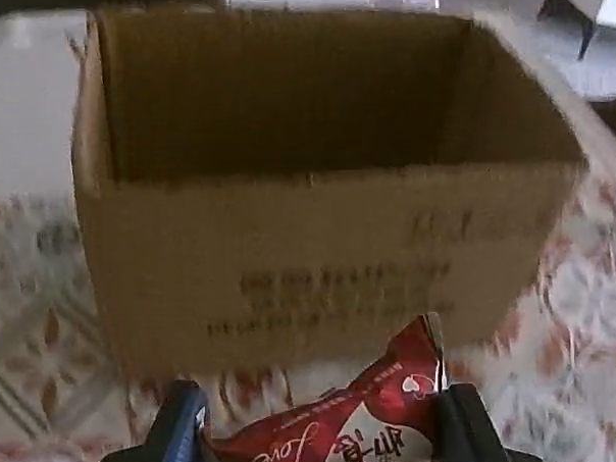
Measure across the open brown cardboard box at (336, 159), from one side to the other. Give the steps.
True size ≈ 19.8 cm
Opposite edges: (329, 7), (346, 358)
Size in pixels = √((346 − 329)² + (358 − 7)²) = 351 px
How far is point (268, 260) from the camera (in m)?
0.267
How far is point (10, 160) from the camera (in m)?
0.437
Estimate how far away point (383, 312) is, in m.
0.319
